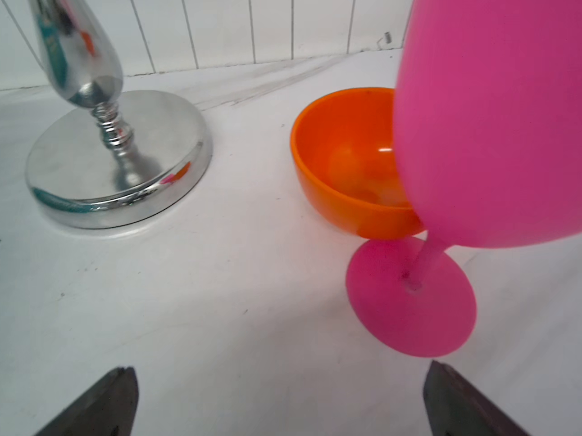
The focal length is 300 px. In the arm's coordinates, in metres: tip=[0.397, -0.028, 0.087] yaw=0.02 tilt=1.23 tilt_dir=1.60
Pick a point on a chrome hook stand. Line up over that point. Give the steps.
Chrome hook stand: at (118, 161)
Where the gripper would land: (283, 432)
Error right in the image ~ -0.128 m
Error up in the image ~ 0.160 m
Image right, in the arm's axes = (cos(yaw), sin(yaw)) = (cos(0.02), sin(0.02)) = (1.000, 0.020)
Image up, in the arm's axes = (-sin(yaw), cos(yaw)) = (-0.020, 1.000)
Move = error right * image right + error up * image up = -0.128 * (1.000, 0.020) + 0.160 * (-0.020, 1.000) = (-0.131, 0.157) m
Goal = tip + move = (0.397, -0.028) + (-0.131, 0.157) = (0.266, 0.129) m
Length of the move = sqrt((-0.131)**2 + 0.157**2) = 0.204 m
Lined up before the move (within 0.02 m)? 0.204 >= 0.02, so no
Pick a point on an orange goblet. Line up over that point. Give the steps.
Orange goblet: at (347, 166)
Where the gripper would land: (283, 432)
Error right in the image ~ 0.050 m
Error up in the image ~ 0.155 m
Image right, in the arm's axes = (cos(yaw), sin(yaw)) = (cos(0.02), sin(0.02)) = (1.000, 0.020)
Image up, in the arm's axes = (-sin(yaw), cos(yaw)) = (-0.020, 1.000)
Move = error right * image right + error up * image up = 0.050 * (1.000, 0.020) + 0.155 * (-0.020, 1.000) = (0.047, 0.156) m
Goal = tip + move = (0.397, -0.028) + (0.047, 0.156) = (0.444, 0.128) m
Length of the move = sqrt(0.047**2 + 0.156**2) = 0.163 m
Lined up before the move (within 0.02 m)? 0.163 >= 0.02, so no
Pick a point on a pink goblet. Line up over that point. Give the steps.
Pink goblet: at (535, 96)
Where the gripper would land: (283, 432)
Error right in the image ~ 0.056 m
Error up in the image ~ 0.031 m
Image right, in the arm's axes = (cos(yaw), sin(yaw)) = (cos(0.02), sin(0.02)) = (1.000, 0.020)
Image up, in the arm's axes = (-sin(yaw), cos(yaw)) = (-0.020, 1.000)
Move = error right * image right + error up * image up = 0.056 * (1.000, 0.020) + 0.031 * (-0.020, 1.000) = (0.055, 0.032) m
Goal = tip + move = (0.397, -0.028) + (0.055, 0.032) = (0.452, 0.004) m
Length of the move = sqrt(0.055**2 + 0.032**2) = 0.064 m
Lined up before the move (within 0.02 m)? 0.064 >= 0.02, so no
